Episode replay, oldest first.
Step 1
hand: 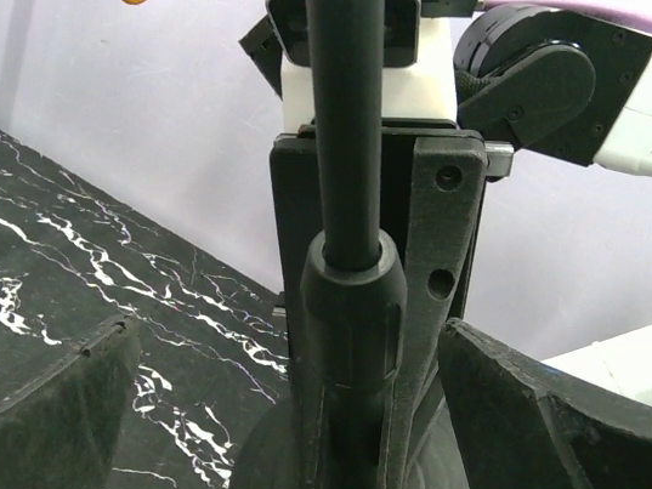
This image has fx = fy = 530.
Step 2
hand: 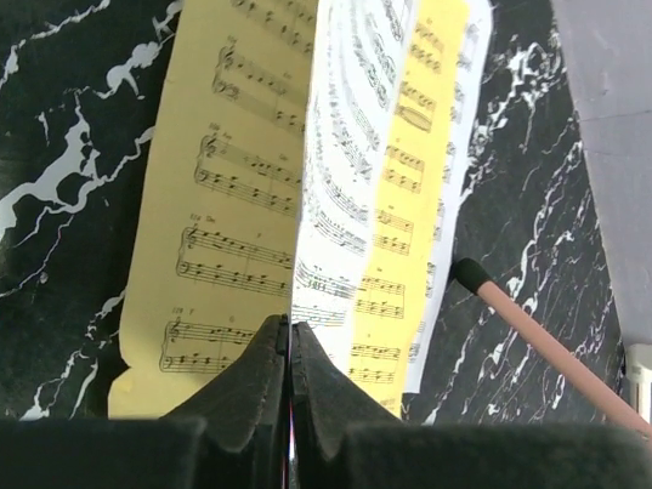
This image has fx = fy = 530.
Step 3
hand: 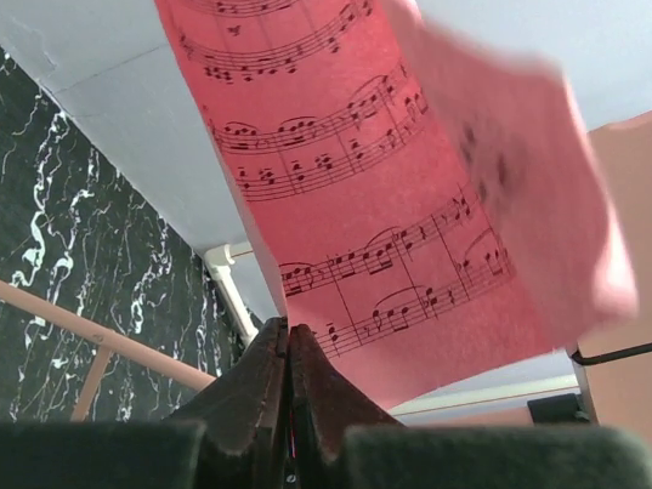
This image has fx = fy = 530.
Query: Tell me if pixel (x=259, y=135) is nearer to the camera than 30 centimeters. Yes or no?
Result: Yes.
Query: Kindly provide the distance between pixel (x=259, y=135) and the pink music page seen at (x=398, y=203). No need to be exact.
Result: About 5 centimeters.
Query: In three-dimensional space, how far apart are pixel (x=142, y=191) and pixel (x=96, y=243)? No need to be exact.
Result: About 15 centimeters.
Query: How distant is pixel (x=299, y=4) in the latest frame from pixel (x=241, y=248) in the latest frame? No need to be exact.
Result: About 71 centimeters.
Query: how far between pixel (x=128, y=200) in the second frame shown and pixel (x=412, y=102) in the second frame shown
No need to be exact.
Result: About 20 centimeters.
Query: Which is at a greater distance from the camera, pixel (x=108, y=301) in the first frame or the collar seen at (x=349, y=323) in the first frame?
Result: Pixel (x=108, y=301) in the first frame.
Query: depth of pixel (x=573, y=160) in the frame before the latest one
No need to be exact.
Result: About 55 centimeters.
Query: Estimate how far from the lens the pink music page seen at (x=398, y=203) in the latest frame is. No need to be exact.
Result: About 15 centimeters.
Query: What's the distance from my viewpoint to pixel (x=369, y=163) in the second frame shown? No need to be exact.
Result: About 31 centimeters.
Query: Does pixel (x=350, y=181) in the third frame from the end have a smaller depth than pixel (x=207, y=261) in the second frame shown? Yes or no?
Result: Yes.
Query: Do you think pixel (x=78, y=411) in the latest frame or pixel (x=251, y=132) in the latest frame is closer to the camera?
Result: Pixel (x=251, y=132) in the latest frame.
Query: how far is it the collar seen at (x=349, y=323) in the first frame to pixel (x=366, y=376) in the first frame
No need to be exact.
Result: About 2 centimeters.
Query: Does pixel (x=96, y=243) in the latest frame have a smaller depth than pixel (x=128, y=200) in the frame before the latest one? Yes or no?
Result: No.
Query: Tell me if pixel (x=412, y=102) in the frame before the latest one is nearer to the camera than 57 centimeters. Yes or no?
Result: Yes.
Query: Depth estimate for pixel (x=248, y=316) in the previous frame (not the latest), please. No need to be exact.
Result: About 26 centimeters.
